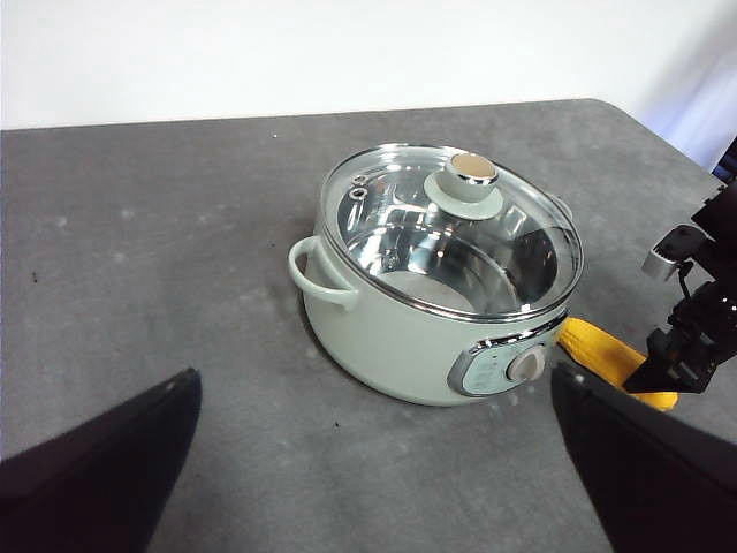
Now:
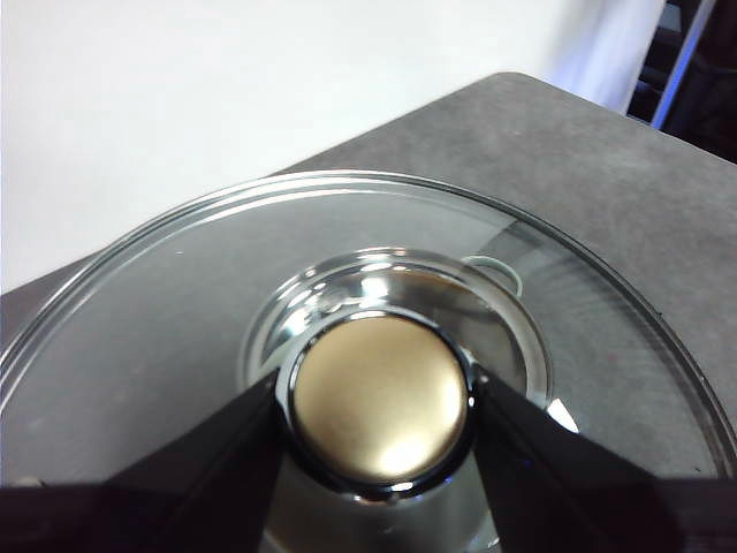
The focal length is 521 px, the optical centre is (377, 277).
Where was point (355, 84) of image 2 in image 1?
[465, 57]
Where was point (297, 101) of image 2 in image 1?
[413, 52]
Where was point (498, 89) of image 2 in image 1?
[588, 110]
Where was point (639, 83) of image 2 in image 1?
[718, 168]
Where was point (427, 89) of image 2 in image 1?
[525, 88]
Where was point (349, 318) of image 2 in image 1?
moved
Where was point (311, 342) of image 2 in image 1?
moved
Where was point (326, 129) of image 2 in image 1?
[427, 88]
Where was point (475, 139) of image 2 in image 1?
[555, 140]
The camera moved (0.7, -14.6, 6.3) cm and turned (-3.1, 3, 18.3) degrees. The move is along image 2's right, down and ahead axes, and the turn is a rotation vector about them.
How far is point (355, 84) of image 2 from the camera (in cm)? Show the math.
Same point in image 1: (465, 57)
Lens distortion: small
With the camera's turn undone = (465, 57) rotated by (3.1, -3, -18.3) degrees = (360, 12)
Disparity in y = 12 − 84 = -72 px
Pixels from centre = 12 − 277 = -265 px
Depth = (focal length × move down − pixels from centre × move ahead) ÷ disparity = (521 × (-14.6) − (-265) × 6.3) ÷ (-72) = (-7606.6 − (-1669.5)) ÷ (-72) = -5937.1 ÷ (-72) = 82.5 cm
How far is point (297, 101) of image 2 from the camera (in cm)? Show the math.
Same point in image 1: (413, 52)
Lens distortion: small
With the camera's turn undone = (413, 52) rotated by (3.1, -3, -18.3) degrees = (308, 22)
Disparity in y = 22 − 101 = -79 px
Pixels from centre = 22 − 277 = -255 px
Depth = (focal length × move down − pixels from centre × move ahead) ÷ disparity = (521 × (-14.6) − (-255) × 6.3) ÷ (-79) = (-7606.6 − (-1606.5)) ÷ (-79) = -6000.1 ÷ (-79) = 76.0 cm
